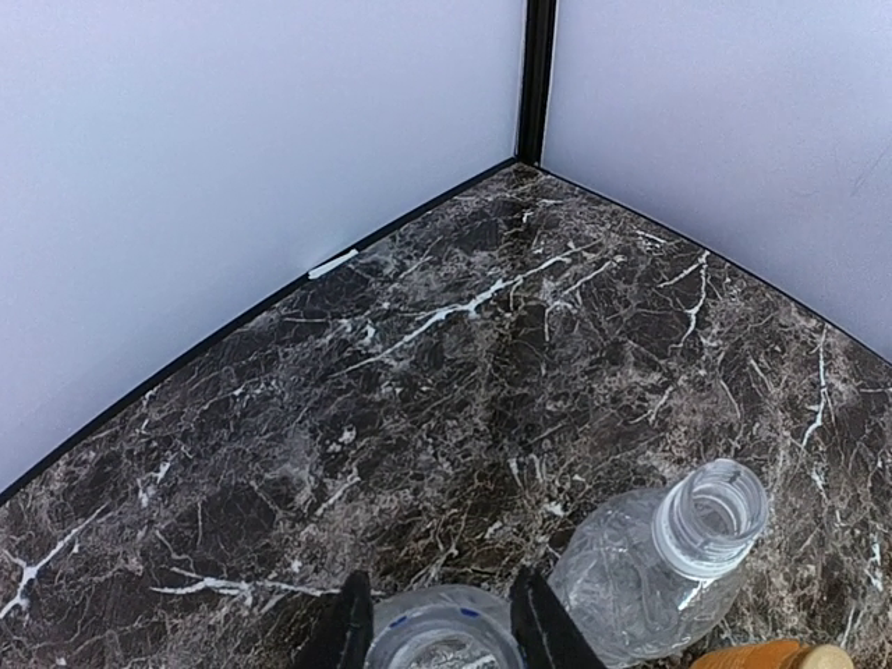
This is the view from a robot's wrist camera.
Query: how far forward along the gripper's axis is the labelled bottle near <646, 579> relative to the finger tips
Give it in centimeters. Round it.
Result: 2 cm.
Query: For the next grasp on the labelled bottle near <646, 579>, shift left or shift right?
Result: Right.
